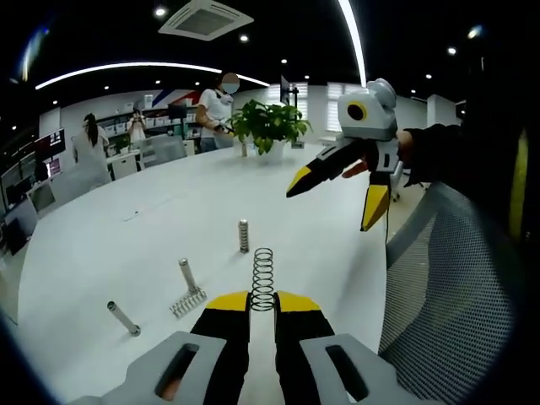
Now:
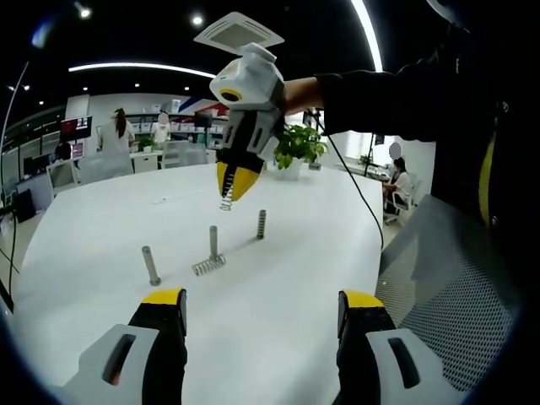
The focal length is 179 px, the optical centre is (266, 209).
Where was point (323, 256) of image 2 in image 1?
[322, 265]
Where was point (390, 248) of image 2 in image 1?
[397, 239]
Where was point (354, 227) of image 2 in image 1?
[352, 217]
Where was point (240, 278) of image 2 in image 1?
hidden
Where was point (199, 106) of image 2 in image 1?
[172, 98]
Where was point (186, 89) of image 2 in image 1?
[158, 82]
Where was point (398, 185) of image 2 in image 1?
hidden
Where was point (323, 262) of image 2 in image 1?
[323, 275]
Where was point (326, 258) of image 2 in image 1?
[326, 268]
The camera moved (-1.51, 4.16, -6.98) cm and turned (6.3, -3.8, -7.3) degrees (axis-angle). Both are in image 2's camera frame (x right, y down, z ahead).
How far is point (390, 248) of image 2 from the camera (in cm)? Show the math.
In image 1: (397, 239)
Lens distortion: too large to triangulate
Depth by eye ~ 32.3 cm
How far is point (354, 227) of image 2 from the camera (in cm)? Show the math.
In image 1: (352, 217)
Lens distortion: too large to triangulate
Depth by eye ~ 45.1 cm
